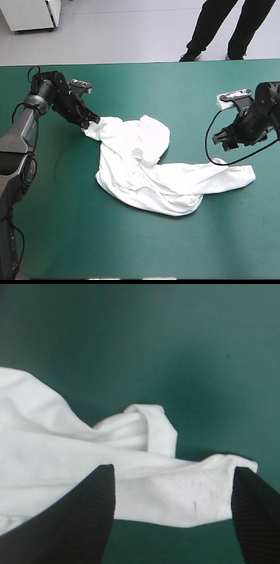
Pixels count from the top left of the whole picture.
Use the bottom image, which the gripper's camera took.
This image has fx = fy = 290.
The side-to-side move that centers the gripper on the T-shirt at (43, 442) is 104 millimetres left.
